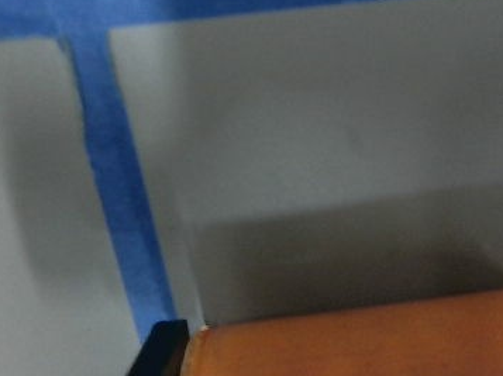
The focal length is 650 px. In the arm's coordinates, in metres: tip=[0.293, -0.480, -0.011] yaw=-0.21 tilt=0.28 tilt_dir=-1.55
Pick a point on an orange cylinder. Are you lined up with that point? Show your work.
Orange cylinder: pixel (493, 361)
Going straight down, the gripper lands at: (384, 331)
Offset right in the picture ~ 0.016 m
Offset up in the picture ~ 0.019 m, ignoring height (the point only appears below the landing spot because of the viewpoint)
Picture right, in the arm's axes = (cos(yaw), sin(yaw)) = (cos(-0.21), sin(-0.21)) = (0.978, -0.208)
Picture up, in the arm's axes = (-sin(yaw), cos(yaw)) = (0.208, 0.978)
Move = offset right * picture right + offset up * picture up = 0.016 * (0.978, -0.208) + 0.019 * (0.208, 0.978) = (0.020, 0.015) m
New position = tip + move = (0.293, -0.480) + (0.020, 0.015) = (0.313, -0.465) m
Length of the move = sqrt(0.020**2 + 0.015**2) = 0.025 m
Lined up (within 0.02 m)? 0.025 >= 0.02, so no
